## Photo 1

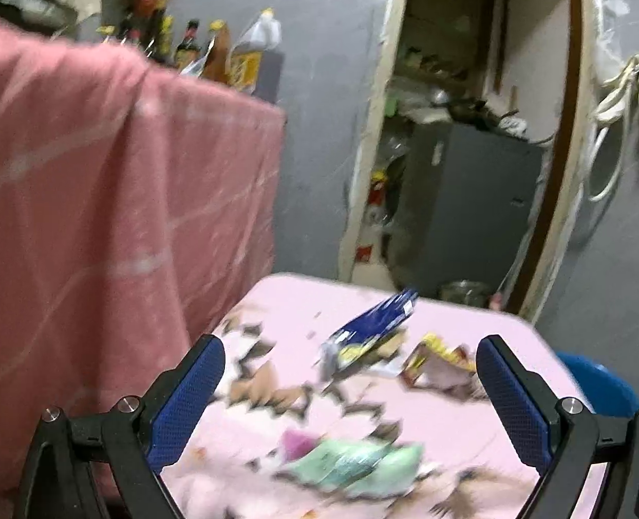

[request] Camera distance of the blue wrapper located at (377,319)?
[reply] Roughly 331 mm
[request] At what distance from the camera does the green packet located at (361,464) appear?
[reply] Roughly 174 mm
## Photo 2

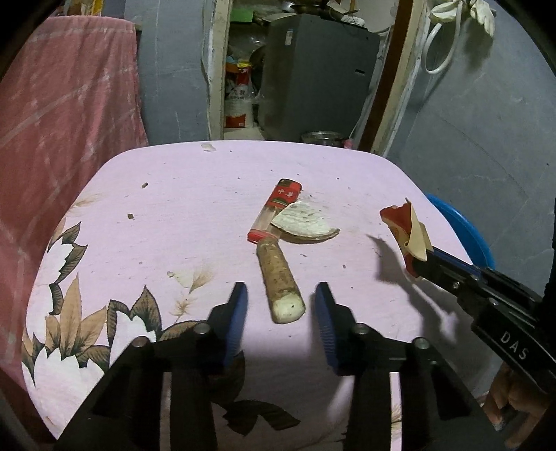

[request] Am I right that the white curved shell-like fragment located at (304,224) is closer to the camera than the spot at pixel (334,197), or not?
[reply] Yes
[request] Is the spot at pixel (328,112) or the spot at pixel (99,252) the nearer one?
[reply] The spot at pixel (99,252)
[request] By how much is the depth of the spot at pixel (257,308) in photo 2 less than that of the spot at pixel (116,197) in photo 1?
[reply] 51 mm
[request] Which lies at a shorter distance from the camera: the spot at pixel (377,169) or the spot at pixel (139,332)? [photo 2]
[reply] The spot at pixel (139,332)
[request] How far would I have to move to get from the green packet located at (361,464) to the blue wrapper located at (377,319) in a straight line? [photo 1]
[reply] Roughly 175 mm
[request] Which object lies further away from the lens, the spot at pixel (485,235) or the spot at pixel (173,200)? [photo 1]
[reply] The spot at pixel (485,235)
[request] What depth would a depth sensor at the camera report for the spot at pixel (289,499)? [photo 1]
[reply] Roughly 174 mm
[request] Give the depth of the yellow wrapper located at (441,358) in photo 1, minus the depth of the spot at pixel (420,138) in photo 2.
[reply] -441 mm
